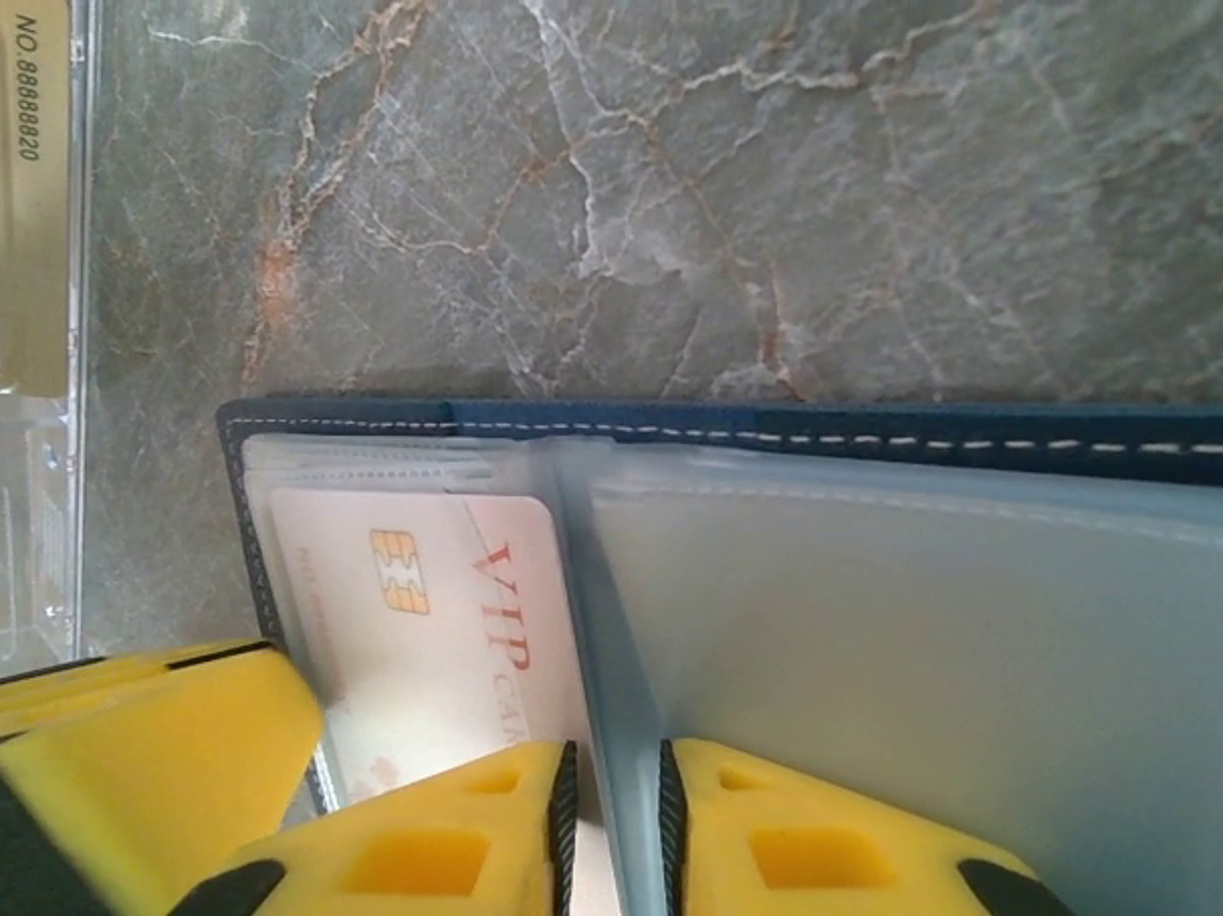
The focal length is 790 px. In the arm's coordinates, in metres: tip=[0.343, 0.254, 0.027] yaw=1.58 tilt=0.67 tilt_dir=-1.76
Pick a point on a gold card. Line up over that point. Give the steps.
Gold card: at (13, 202)
Spot straight below the gripper: (619, 773)
Offset right in the picture ≈ -0.134 m
Offset up in the picture ≈ 0.064 m
Picture right, in the arm's axes = (cos(yaw), sin(yaw)) = (cos(1.58), sin(1.58)) = (-0.009, 1.000)
Picture up, in the arm's axes = (-sin(yaw), cos(yaw)) = (-1.000, -0.009)
Move = offset right × picture right + offset up × picture up = -0.134 × (-0.009, 1.000) + 0.064 × (-1.000, -0.009) = (-0.063, -0.135) m
New position = tip + move = (0.343, 0.254) + (-0.063, -0.135) = (0.280, 0.119) m
Length of the move = √((-0.063)² + (-0.135)²) = 0.149 m
Lined up before the move (within 0.02 m)? 0.149 ≥ 0.02, so no
